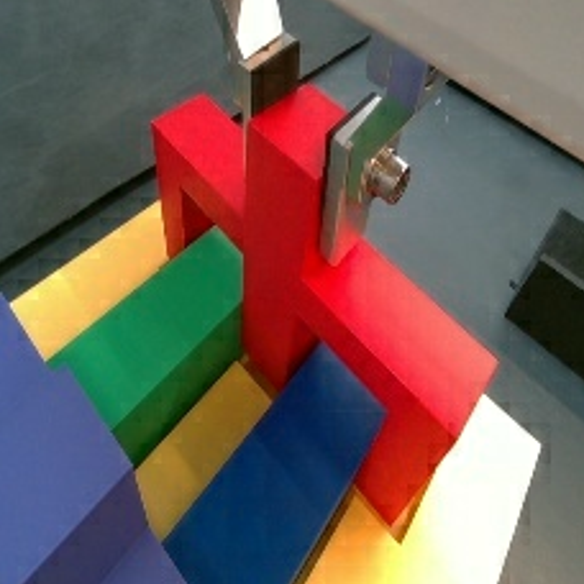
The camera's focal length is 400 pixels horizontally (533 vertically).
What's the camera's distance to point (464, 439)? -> 7.7 inches.
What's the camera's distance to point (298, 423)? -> 6.2 inches.
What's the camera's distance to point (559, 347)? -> 11.7 inches.
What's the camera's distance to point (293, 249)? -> 5.5 inches.
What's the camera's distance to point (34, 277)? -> 10.7 inches.
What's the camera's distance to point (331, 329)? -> 5.6 inches.
